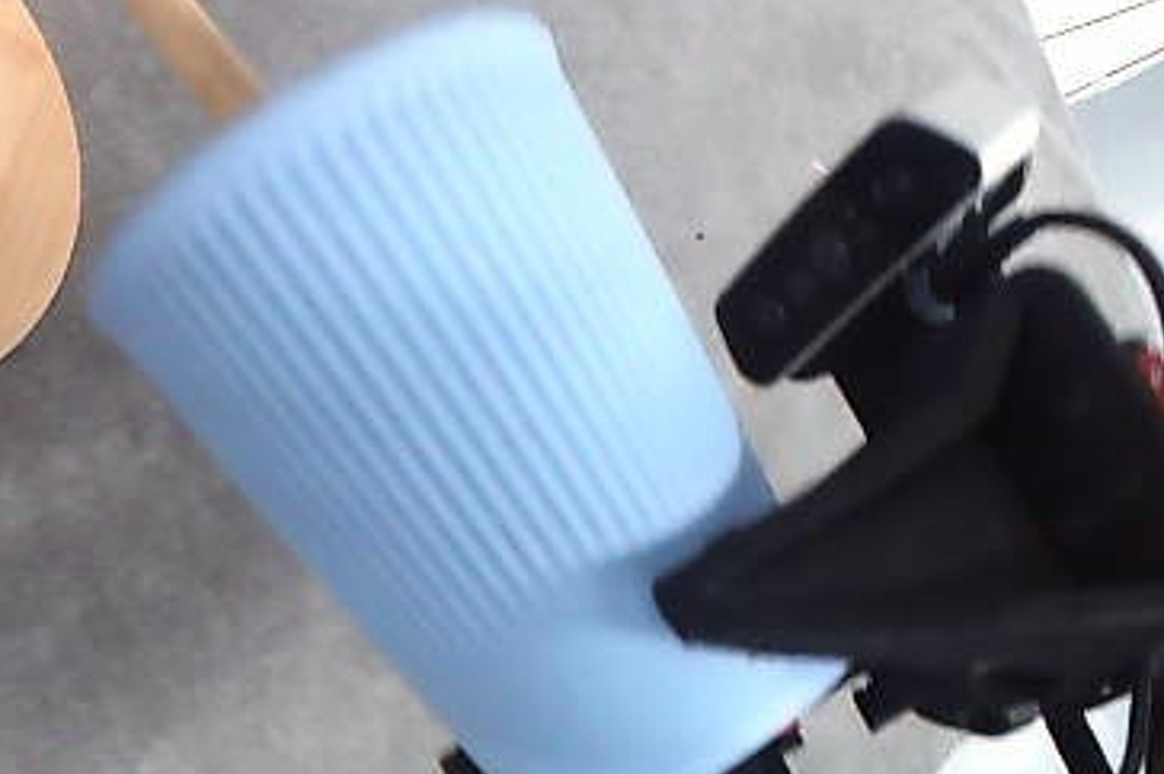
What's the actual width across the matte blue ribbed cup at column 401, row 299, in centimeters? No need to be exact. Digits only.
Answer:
6
